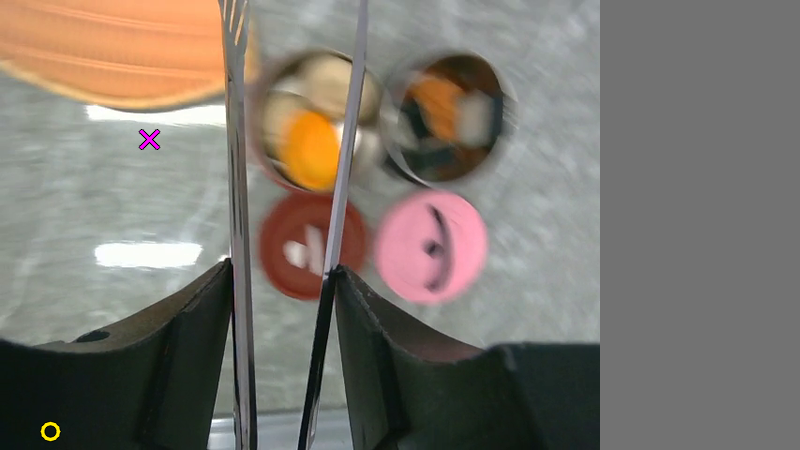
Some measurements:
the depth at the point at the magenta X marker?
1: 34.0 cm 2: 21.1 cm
1: 34.0 cm
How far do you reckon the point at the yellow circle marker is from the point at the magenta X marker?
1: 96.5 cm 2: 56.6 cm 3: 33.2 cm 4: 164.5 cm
3: 33.2 cm
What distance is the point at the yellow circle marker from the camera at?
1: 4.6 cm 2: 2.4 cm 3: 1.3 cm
1: 4.6 cm
